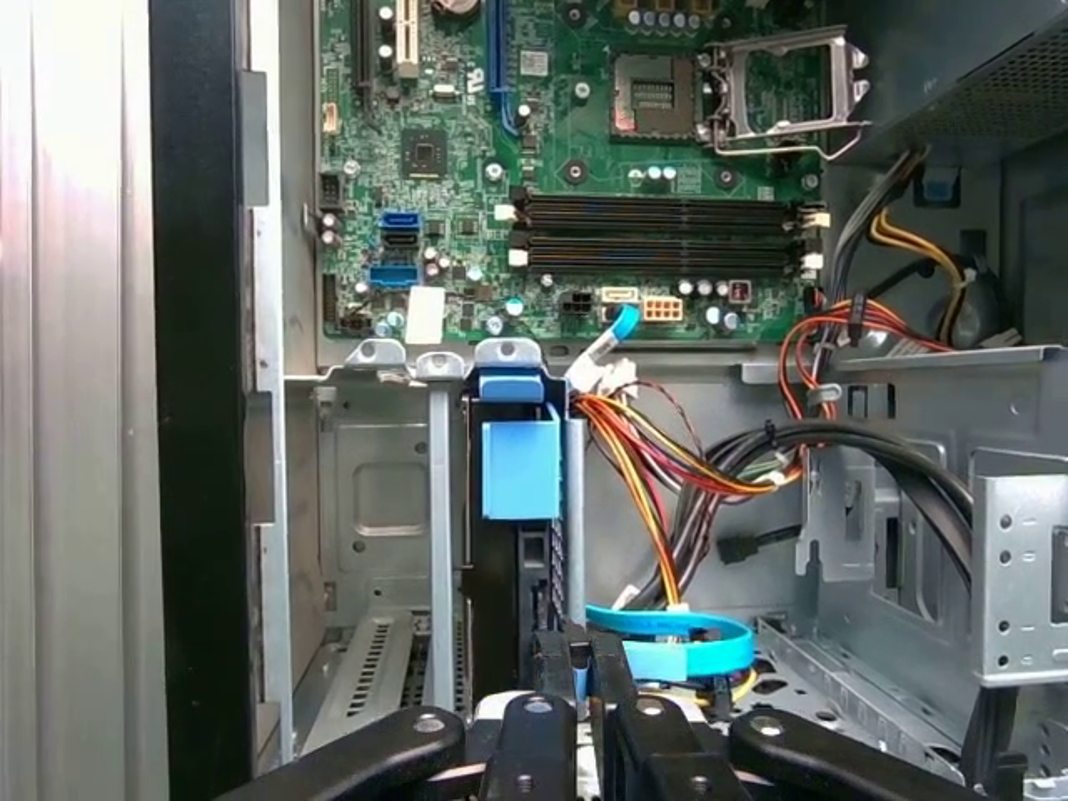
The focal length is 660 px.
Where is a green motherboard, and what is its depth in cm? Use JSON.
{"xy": [518, 162], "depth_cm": 31.7}
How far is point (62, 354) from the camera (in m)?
0.314
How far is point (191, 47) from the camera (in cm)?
15.0
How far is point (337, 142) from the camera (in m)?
0.308
